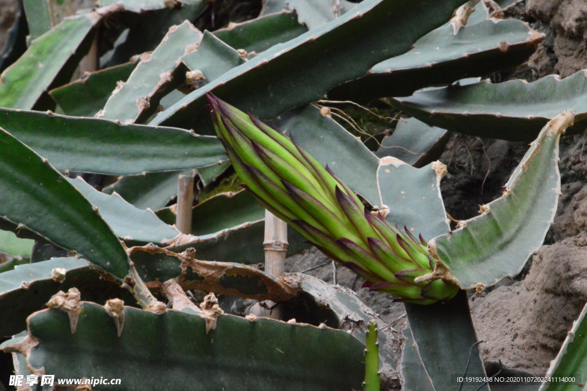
depth diff the bamboo stake at pixel (274, 252) - the spot at pixel (349, 211) (centimeters) = 14.4
depth at the spot at pixel (564, 42) (centimeters) = 89.5
the spot at pixel (539, 169) depth estimate (centimeters) = 65.9
